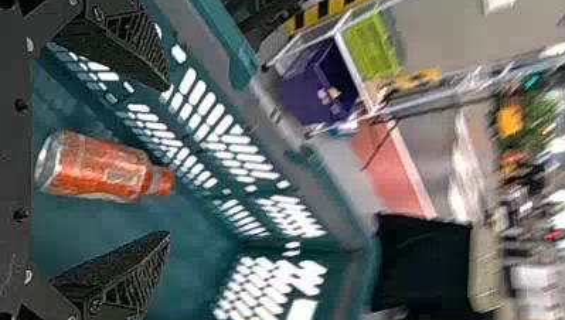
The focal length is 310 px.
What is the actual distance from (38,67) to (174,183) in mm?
208

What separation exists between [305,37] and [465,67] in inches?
38.92

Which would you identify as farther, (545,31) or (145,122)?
(545,31)

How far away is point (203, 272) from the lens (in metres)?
0.468

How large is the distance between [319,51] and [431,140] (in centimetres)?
262.3

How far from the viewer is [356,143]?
271.9 centimetres

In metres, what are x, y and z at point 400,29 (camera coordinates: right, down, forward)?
(0.688, -0.767, 1.770)

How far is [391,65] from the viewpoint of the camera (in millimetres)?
1620

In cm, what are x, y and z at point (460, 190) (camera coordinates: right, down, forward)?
(246.9, 42.2, 416.6)

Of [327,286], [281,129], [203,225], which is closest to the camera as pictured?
[281,129]

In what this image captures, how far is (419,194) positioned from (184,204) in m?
3.706

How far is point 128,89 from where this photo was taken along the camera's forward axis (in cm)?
33.5

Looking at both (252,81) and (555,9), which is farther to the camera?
(555,9)

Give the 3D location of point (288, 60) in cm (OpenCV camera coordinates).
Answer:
(3.8, -64.7, 198.5)

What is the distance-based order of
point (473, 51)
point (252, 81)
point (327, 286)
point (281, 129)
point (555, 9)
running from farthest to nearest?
point (473, 51) > point (555, 9) > point (327, 286) > point (281, 129) > point (252, 81)

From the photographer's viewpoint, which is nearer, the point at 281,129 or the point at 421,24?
the point at 281,129

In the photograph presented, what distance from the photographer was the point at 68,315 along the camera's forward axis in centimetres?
10.4

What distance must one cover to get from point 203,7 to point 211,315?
1.312ft

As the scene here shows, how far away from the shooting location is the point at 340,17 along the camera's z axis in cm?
182.0

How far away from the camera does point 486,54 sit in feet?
5.439

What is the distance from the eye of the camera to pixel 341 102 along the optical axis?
1793 millimetres

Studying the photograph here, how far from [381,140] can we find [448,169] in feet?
5.597

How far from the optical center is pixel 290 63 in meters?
1.992
